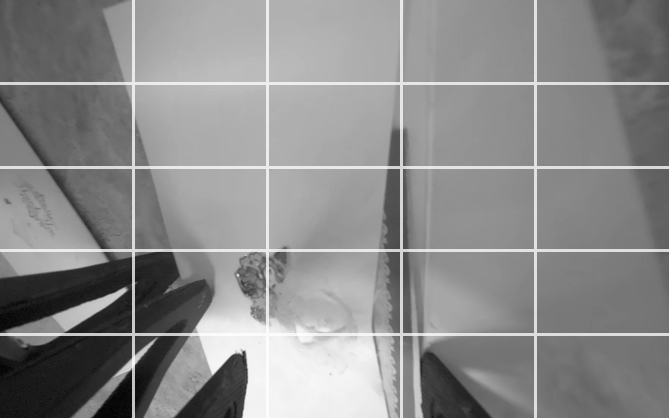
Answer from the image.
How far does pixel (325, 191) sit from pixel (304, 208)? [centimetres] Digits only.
1.1

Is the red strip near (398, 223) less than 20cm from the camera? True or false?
true

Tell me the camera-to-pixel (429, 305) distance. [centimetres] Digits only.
8.7

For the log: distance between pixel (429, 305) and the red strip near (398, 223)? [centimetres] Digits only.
3.0

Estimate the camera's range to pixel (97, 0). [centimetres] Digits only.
9.7

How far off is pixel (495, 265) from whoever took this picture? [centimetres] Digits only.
7.7

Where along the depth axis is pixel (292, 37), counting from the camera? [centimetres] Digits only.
7.8

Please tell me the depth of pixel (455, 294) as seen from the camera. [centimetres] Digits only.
8.3

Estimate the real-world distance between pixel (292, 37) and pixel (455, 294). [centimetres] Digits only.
9.1

